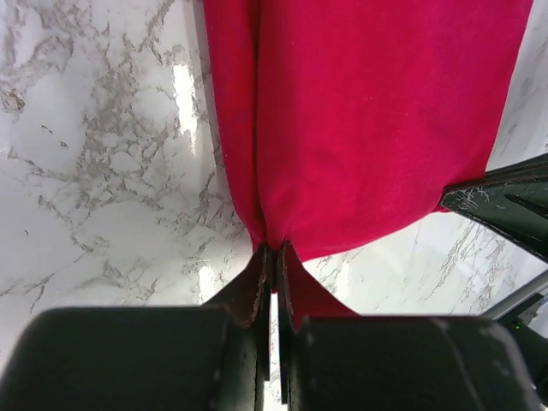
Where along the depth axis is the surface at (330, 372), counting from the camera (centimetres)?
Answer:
The depth is 3.0 cm.
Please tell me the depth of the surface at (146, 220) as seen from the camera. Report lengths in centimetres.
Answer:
It's roughly 12.6 cm from the lens.
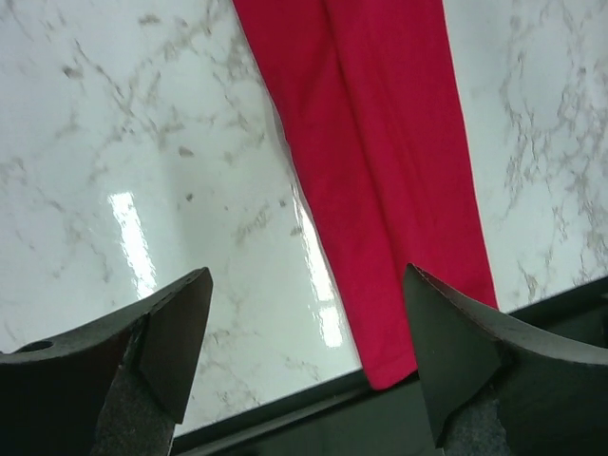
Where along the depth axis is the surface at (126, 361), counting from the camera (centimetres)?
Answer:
The depth is 8.2 cm.
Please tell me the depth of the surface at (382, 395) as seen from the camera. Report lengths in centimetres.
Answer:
It's roughly 35.0 cm from the lens.
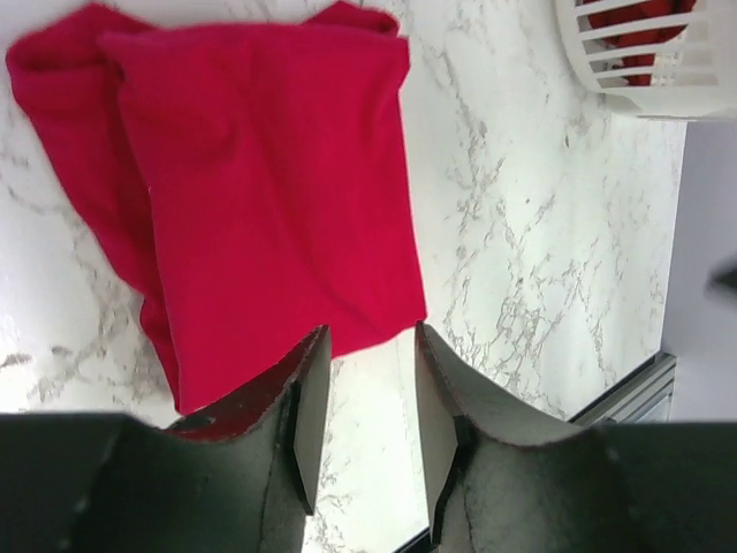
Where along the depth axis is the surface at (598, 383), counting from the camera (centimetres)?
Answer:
The depth is 62.1 cm.
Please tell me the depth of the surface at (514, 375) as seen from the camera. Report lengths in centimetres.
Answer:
It's roughly 49.5 cm from the lens.
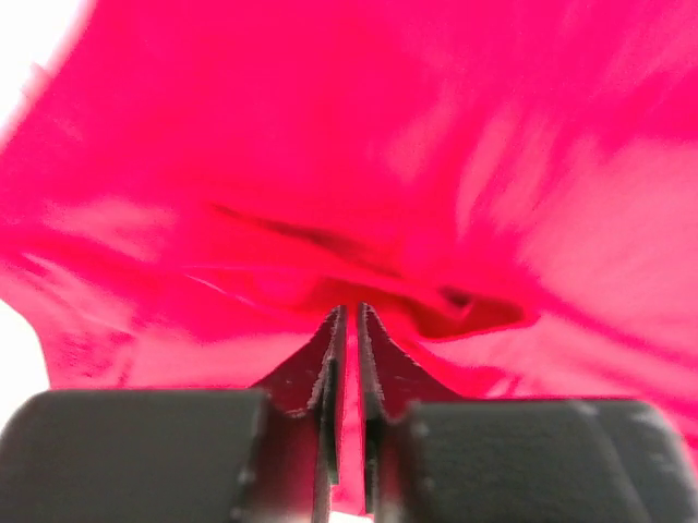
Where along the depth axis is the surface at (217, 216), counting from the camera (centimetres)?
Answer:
The depth is 16.6 cm.
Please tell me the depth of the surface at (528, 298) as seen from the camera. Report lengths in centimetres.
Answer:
It's roughly 19.6 cm from the lens.
